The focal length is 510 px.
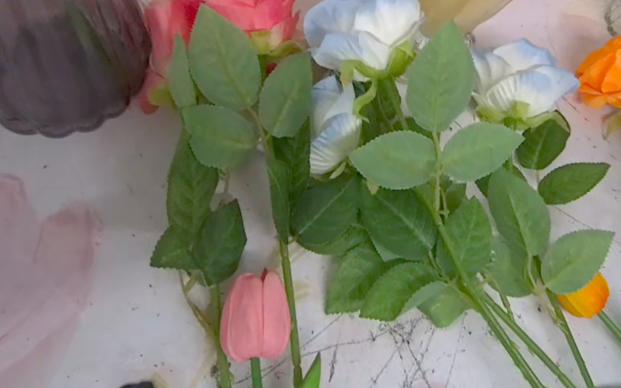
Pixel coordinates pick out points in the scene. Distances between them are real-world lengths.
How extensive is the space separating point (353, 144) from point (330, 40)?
2.65 inches

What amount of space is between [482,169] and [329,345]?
137 millimetres

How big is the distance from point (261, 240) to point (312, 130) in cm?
7.5

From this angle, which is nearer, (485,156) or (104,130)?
(485,156)

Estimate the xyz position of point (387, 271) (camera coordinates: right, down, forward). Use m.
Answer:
(0.049, 0.043, 0.318)

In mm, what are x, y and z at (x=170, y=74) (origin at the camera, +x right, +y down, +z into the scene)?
(-75, -64, 298)

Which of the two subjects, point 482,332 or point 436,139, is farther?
point 482,332

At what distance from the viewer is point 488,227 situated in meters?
0.325

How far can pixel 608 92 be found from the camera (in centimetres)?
39.6

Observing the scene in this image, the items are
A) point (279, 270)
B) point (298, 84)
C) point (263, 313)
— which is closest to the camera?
point (263, 313)

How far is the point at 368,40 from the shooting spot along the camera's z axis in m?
0.284

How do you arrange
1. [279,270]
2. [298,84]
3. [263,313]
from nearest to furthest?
1. [263,313]
2. [298,84]
3. [279,270]

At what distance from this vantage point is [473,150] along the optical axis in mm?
306

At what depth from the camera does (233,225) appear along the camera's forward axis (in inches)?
12.78

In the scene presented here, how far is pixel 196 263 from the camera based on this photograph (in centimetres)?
27.3

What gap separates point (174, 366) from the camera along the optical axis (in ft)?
1.023

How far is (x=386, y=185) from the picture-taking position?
30.9 centimetres

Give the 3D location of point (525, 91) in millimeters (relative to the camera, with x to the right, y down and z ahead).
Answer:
(159, -71, 354)

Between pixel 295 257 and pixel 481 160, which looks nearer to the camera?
pixel 481 160

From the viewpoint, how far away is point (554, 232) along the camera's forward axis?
37.8 centimetres

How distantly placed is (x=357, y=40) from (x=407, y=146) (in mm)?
65

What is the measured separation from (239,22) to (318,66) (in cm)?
5.5
